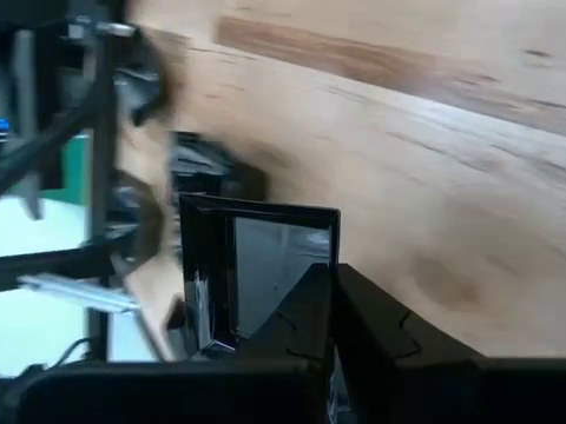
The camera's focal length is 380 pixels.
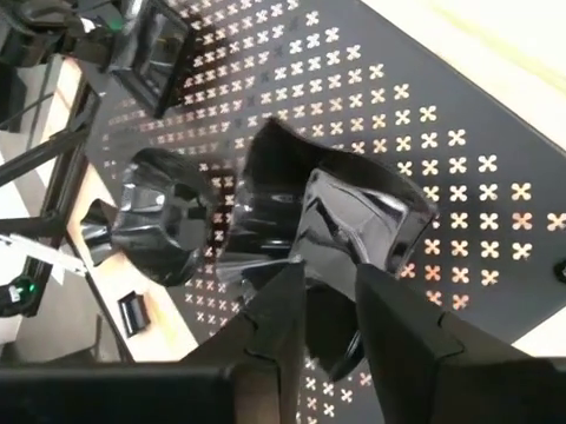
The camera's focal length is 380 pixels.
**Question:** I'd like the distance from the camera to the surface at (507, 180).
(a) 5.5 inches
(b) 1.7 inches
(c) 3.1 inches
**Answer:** a

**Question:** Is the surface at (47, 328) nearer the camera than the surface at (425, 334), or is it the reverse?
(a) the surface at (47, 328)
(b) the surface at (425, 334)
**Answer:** b

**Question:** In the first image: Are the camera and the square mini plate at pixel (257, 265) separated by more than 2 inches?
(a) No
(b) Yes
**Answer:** b

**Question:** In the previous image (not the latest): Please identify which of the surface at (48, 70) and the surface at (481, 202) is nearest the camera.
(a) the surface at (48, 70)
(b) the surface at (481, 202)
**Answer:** b

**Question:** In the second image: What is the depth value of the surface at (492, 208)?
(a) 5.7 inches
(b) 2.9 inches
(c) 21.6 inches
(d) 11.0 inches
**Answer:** a

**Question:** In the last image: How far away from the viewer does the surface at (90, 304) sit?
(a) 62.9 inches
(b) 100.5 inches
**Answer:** b

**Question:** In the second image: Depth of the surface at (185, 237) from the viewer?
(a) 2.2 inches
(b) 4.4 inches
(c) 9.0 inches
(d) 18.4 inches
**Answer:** c

